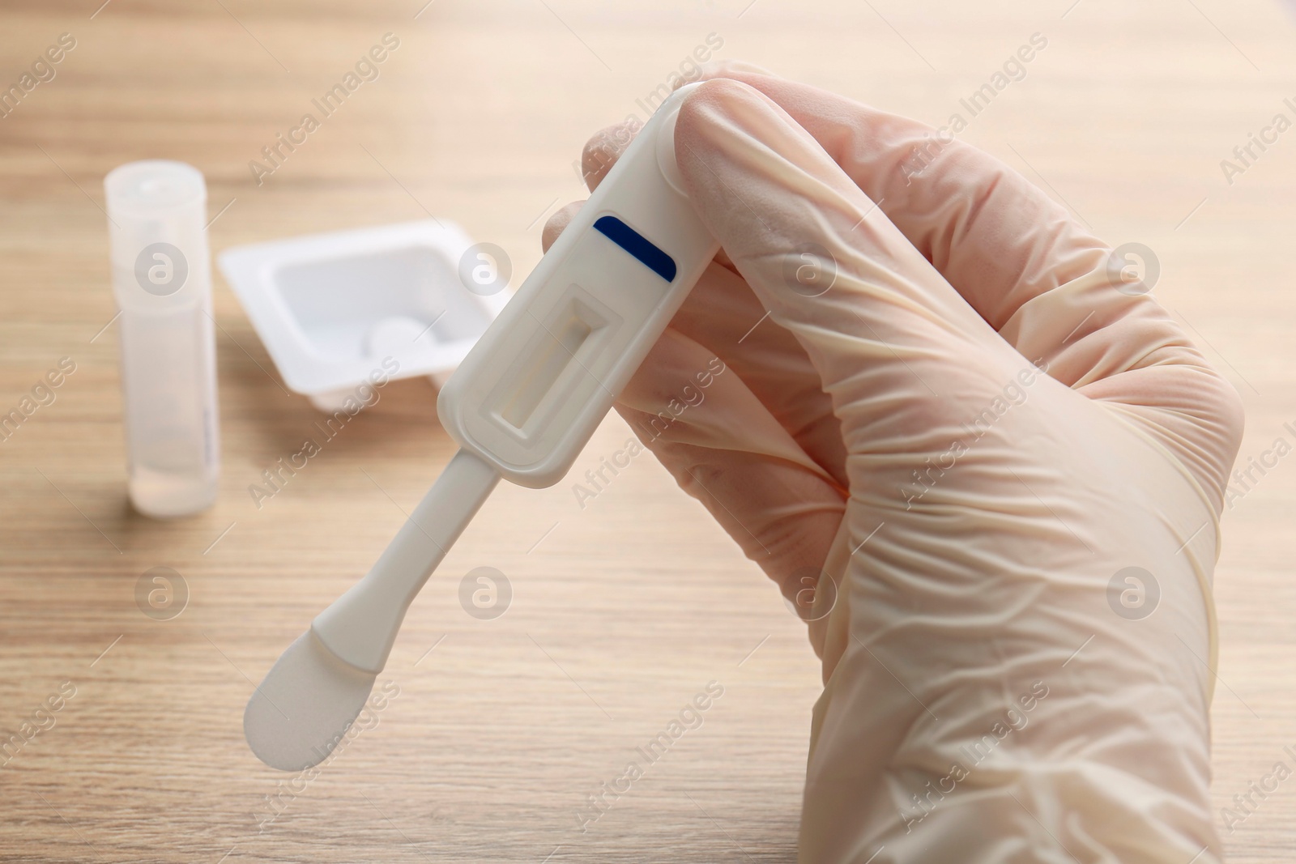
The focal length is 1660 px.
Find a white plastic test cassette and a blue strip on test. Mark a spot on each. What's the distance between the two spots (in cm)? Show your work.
White plastic test cassette: pixel (509, 421), depth ≈ 24.9 cm
Blue strip on test: pixel (637, 246), depth ≈ 24.8 cm
Gap across the image ≈ 3.3 cm
Depth gap = 24.9 − 24.8 = 0.1 cm
Distance = √(gap across the image² + depth gap²) = √(3.3² + 0.1²) = 3.3 cm
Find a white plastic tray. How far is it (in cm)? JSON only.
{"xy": [360, 304], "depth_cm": 35.5}
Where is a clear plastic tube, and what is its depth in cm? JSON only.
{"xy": [166, 334], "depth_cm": 29.0}
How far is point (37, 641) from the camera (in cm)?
27.7
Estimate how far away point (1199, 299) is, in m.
0.37
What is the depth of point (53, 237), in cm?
35.8
